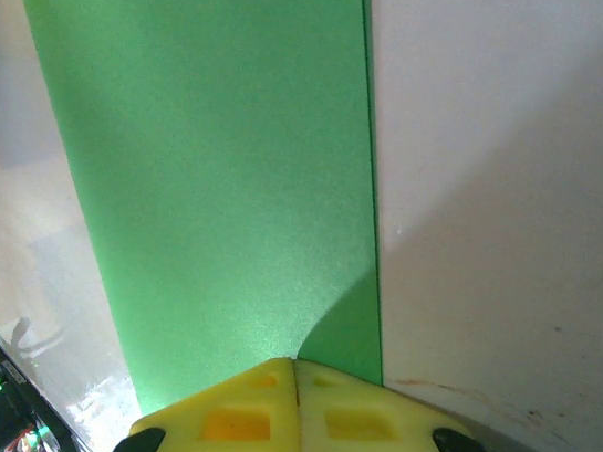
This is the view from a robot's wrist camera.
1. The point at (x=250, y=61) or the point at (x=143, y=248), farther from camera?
The point at (x=143, y=248).
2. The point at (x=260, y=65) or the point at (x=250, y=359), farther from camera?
The point at (x=250, y=359).
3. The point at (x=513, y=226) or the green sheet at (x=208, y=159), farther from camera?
The green sheet at (x=208, y=159).
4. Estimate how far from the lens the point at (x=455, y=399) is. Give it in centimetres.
About 6.7 cm.
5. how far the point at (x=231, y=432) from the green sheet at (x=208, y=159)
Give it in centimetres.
4.9 cm
